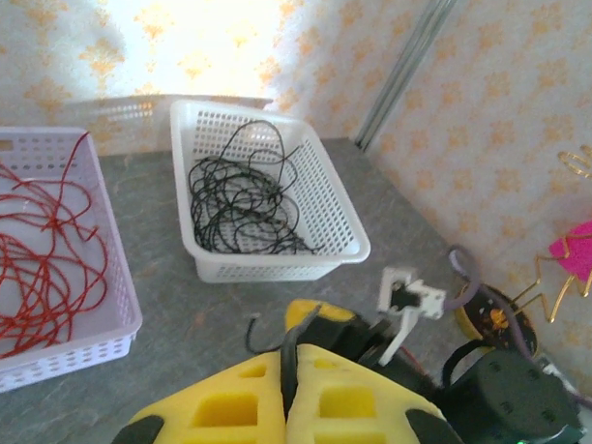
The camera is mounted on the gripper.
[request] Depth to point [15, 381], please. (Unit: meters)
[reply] I'd estimate 0.358m.
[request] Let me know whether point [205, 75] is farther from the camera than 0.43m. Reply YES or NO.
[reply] YES
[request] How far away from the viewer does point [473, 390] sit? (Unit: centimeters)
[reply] 24.3cm.
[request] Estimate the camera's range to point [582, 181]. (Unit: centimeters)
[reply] Around 65.7cm.
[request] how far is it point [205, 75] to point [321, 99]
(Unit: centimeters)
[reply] Estimated: 28.4cm.
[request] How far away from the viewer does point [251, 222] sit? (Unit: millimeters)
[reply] Point [251, 222] sits about 633mm away.
